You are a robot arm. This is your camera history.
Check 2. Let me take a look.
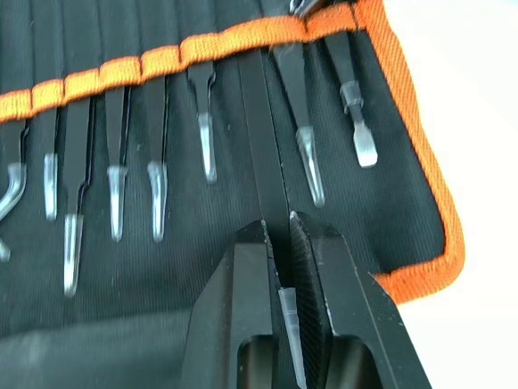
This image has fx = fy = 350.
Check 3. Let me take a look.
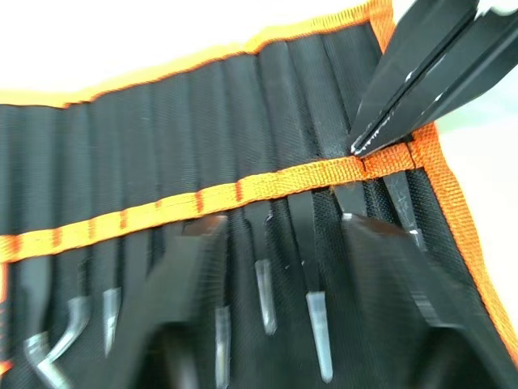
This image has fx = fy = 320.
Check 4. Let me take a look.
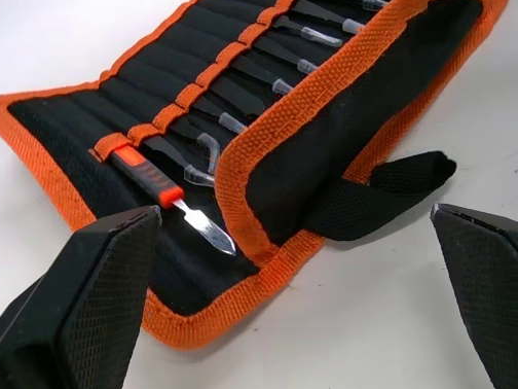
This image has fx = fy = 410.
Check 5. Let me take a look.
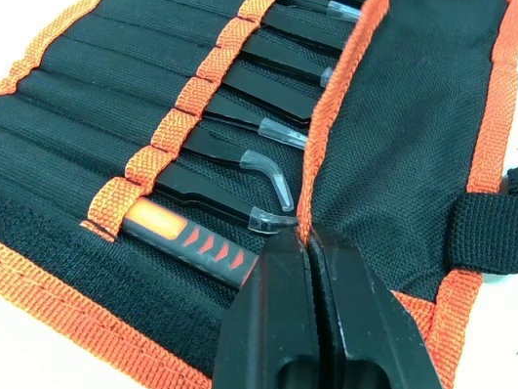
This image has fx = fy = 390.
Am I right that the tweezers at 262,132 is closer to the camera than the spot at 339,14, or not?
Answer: Yes
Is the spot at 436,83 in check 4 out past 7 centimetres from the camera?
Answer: Yes
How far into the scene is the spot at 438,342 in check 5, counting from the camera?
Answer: 9.2 centimetres
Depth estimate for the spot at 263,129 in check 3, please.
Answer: 12.6 centimetres
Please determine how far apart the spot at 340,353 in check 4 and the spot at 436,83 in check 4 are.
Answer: 11.0 centimetres
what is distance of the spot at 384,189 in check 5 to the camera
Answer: 11.1 centimetres
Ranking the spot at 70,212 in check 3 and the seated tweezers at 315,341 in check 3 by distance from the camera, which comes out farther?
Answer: The spot at 70,212 in check 3
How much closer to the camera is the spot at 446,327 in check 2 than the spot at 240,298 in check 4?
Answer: 2.4 centimetres
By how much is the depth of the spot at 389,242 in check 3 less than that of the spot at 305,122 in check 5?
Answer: 5.2 centimetres
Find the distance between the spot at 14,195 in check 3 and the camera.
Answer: 13.3 centimetres
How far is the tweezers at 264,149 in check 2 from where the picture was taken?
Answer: 11.4 centimetres
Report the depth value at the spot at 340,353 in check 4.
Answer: 11.4 centimetres
